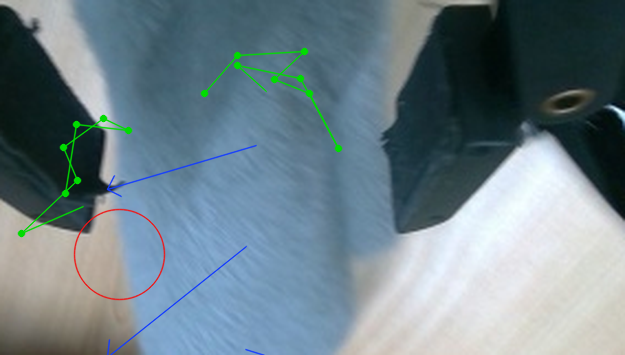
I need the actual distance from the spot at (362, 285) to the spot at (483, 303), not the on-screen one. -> From the spot at (362, 285) to the spot at (483, 303) it is 5.5 cm.
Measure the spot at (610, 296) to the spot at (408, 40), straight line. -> Between the spot at (610, 296) and the spot at (408, 40), the distance is 14.3 cm.
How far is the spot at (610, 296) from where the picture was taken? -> Seen from the camera, the spot at (610, 296) lies at a depth of 21.5 cm.
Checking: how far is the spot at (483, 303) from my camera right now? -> Relative to the camera, the spot at (483, 303) sits at a depth of 22.3 cm.
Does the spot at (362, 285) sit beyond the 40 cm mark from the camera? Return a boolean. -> false
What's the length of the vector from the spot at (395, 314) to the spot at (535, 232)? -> The real-world distance between the spot at (395, 314) and the spot at (535, 232) is approximately 7.3 cm.
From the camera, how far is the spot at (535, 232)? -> The z-distance from the camera to the spot at (535, 232) is 20.7 cm.
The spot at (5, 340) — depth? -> The depth of the spot at (5, 340) is 26.6 cm.
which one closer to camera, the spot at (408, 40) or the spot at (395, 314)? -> Comparing the spot at (408, 40) with the spot at (395, 314), the nearer to the camera is the spot at (408, 40).
